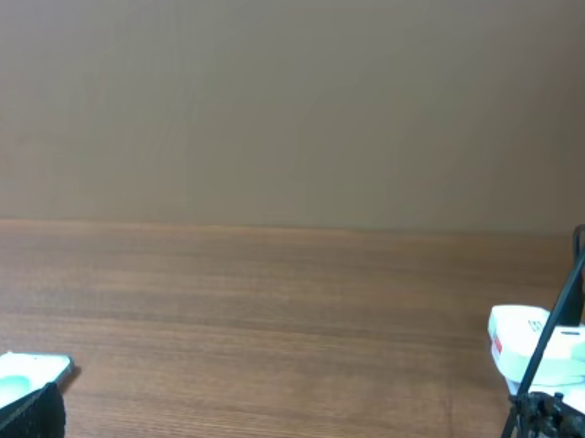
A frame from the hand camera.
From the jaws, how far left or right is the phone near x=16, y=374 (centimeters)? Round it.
22cm to the left.
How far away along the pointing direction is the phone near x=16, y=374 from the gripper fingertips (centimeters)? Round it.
About 22cm.
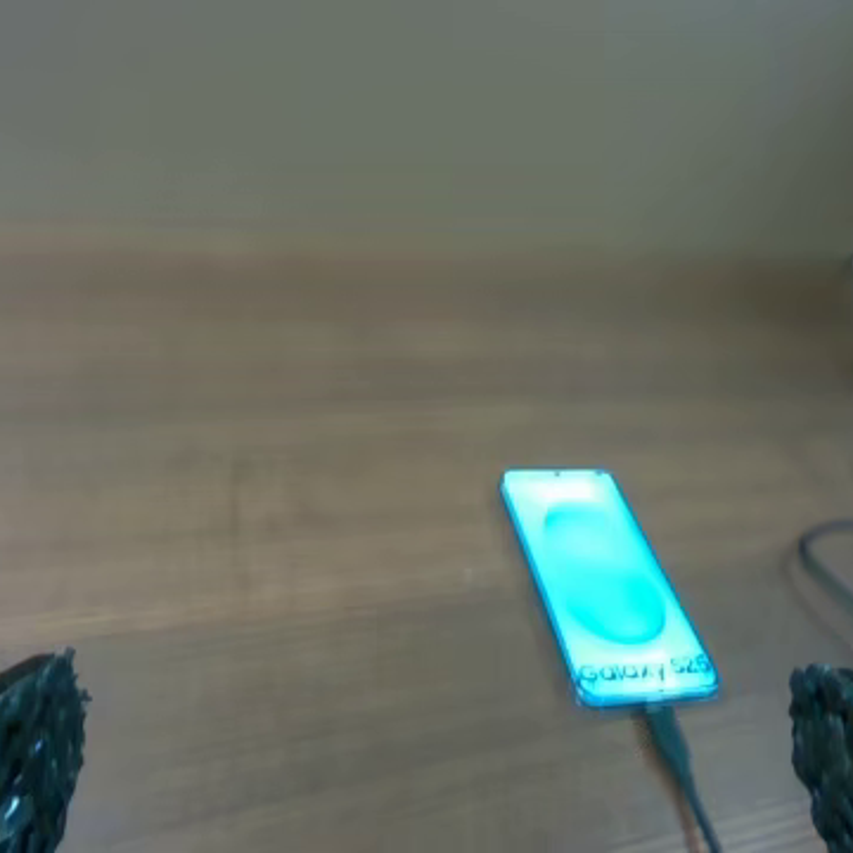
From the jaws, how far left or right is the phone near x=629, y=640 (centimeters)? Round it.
8cm to the right.
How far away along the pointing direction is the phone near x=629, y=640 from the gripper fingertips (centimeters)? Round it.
About 20cm.
